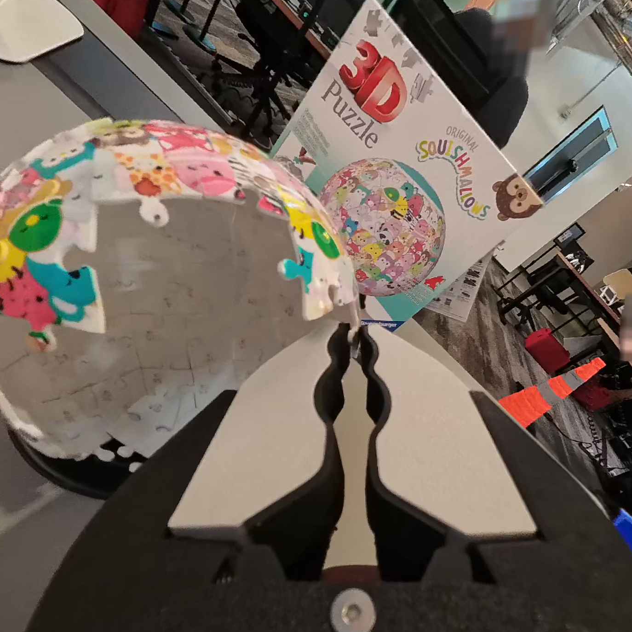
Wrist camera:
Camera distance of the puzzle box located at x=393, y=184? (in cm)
Estimated at 31.5 cm.
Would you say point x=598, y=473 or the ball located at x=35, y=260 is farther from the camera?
Point x=598, y=473.
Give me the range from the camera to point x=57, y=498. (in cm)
Around 14.6 cm.
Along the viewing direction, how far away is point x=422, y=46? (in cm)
Around 134.3 cm.
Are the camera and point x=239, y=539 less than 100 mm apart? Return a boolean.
True
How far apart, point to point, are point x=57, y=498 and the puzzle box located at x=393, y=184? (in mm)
Best guess: 295 mm.
